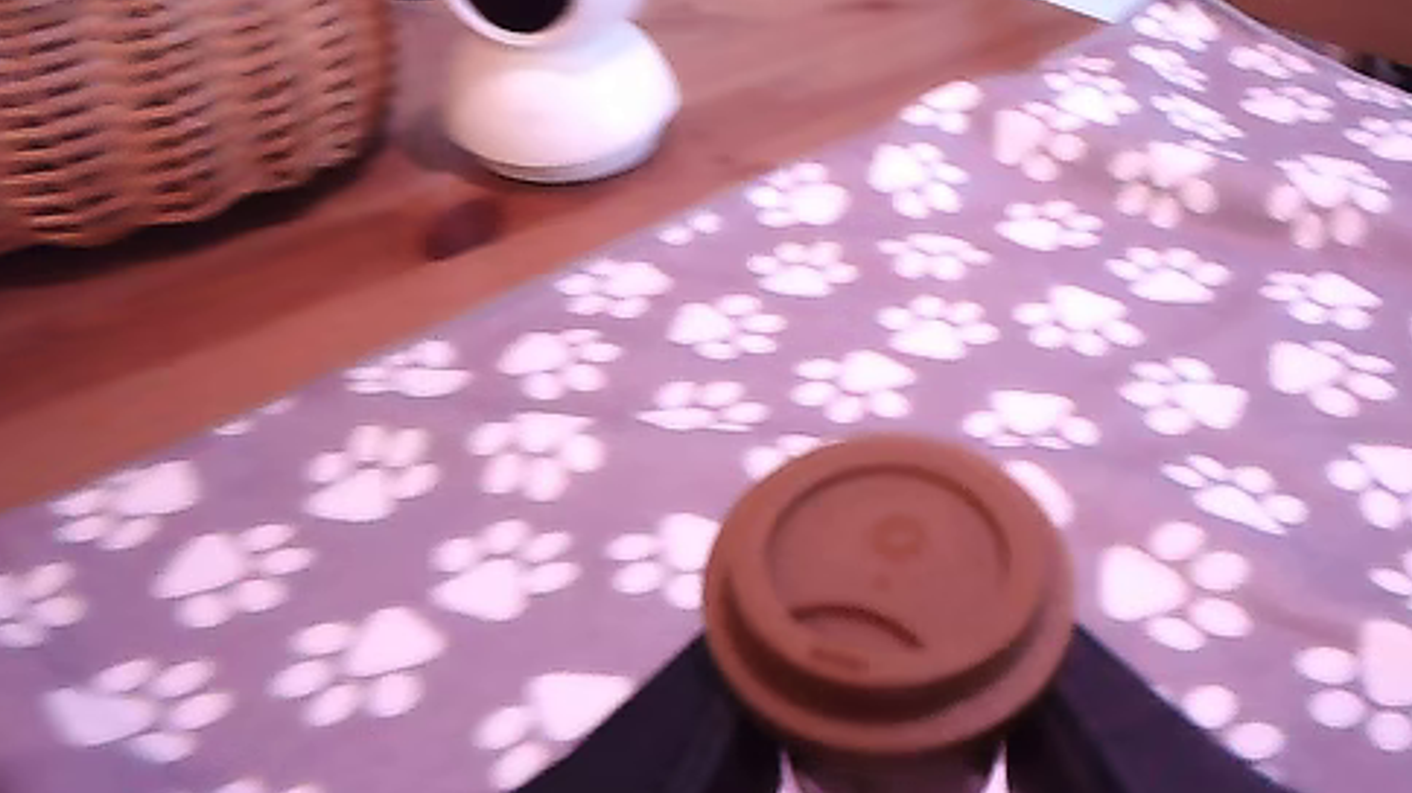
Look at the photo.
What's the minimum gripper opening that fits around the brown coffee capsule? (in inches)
1.2 in
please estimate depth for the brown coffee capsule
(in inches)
4.2 in
